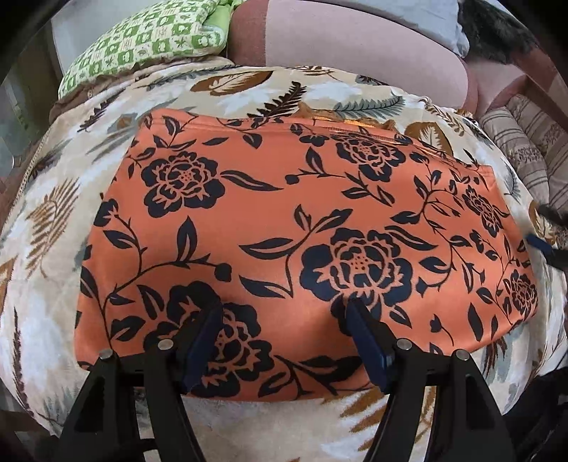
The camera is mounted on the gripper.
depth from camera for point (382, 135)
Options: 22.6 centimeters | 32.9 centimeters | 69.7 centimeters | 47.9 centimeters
22.6 centimeters
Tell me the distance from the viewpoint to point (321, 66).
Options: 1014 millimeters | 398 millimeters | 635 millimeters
398 millimeters
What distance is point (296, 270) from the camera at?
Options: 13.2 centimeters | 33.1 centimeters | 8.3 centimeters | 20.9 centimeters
13.2 centimeters
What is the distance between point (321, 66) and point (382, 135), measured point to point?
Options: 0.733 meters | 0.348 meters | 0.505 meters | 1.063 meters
0.348 meters
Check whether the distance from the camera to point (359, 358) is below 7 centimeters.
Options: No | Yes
No
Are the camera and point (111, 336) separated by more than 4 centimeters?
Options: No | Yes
Yes
